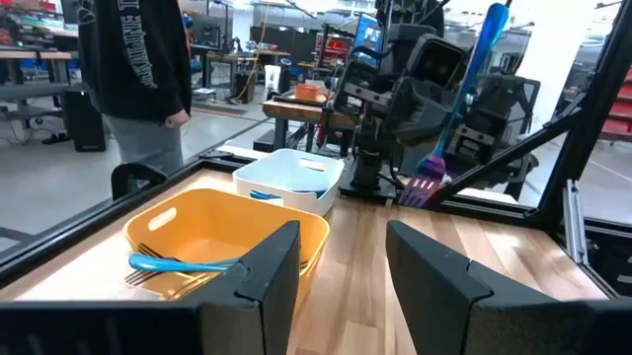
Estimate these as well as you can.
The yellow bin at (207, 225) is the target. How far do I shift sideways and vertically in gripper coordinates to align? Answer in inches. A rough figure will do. 7 in to the left, 6 in down
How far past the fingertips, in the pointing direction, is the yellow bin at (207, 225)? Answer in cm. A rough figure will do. about 30 cm
